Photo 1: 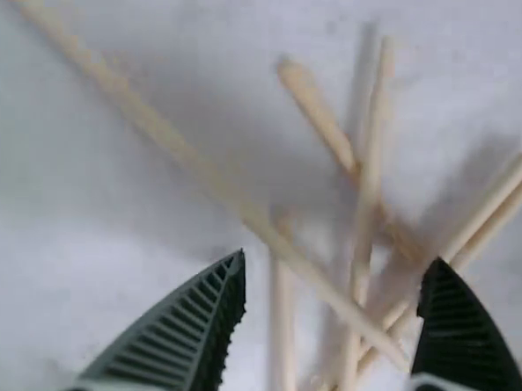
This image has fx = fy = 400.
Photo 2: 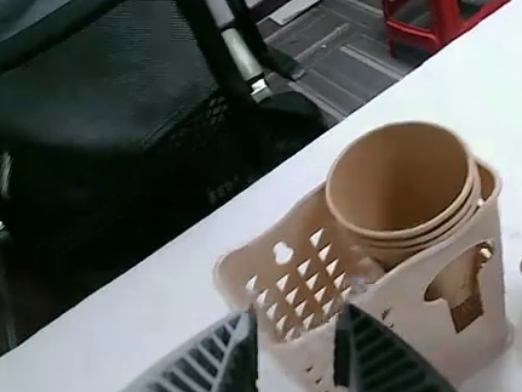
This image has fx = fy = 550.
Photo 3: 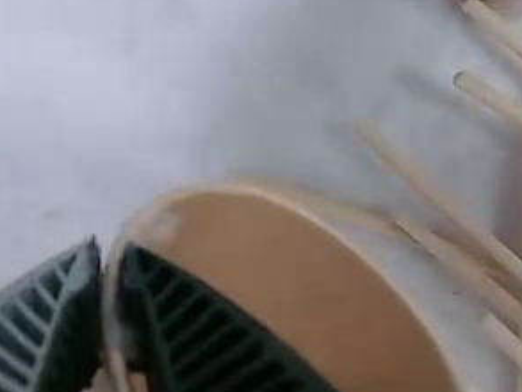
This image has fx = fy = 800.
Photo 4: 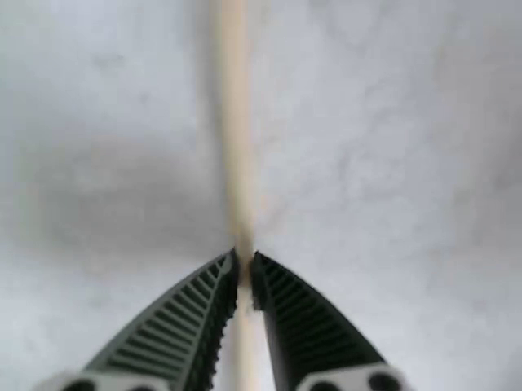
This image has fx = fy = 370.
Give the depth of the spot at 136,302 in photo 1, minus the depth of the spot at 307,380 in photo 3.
35 millimetres
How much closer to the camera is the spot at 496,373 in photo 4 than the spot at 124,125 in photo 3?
131 millimetres
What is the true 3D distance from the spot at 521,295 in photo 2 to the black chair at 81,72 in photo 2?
598 millimetres
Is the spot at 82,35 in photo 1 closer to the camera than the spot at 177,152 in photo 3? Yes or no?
Yes
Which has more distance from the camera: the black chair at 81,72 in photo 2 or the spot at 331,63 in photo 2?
The spot at 331,63 in photo 2
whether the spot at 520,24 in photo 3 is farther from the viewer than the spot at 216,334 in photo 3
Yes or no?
Yes
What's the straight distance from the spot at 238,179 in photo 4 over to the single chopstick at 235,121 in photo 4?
18 millimetres
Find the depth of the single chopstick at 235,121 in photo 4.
108 millimetres
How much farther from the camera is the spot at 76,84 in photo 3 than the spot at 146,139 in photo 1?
164 millimetres
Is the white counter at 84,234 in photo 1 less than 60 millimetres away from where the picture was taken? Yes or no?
No
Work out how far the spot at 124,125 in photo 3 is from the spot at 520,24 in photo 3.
135 millimetres
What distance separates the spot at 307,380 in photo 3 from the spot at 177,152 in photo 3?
182 millimetres
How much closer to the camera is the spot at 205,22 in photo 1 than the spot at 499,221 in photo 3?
160 millimetres
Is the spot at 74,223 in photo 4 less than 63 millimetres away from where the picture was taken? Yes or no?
No
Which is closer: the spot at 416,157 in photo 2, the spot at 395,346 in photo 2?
The spot at 395,346 in photo 2
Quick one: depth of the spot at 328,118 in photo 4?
107 millimetres
